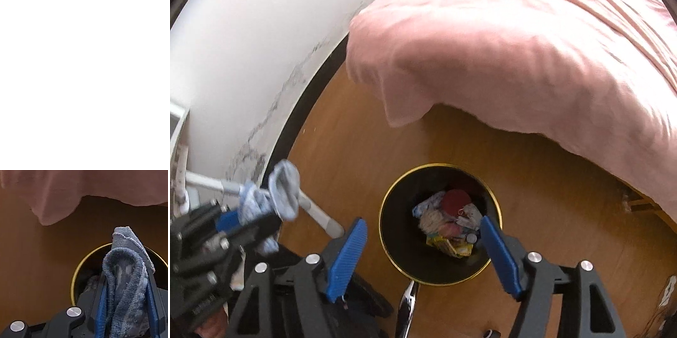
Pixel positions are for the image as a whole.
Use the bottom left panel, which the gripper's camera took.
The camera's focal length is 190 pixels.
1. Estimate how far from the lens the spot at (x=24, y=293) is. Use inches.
24.9 in
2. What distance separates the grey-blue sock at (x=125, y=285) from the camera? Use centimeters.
10.4 cm
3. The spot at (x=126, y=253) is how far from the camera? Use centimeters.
10.6 cm
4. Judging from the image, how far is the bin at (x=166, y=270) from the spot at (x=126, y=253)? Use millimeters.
357 mm
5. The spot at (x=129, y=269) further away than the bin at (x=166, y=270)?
no
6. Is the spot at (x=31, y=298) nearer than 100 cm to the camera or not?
yes
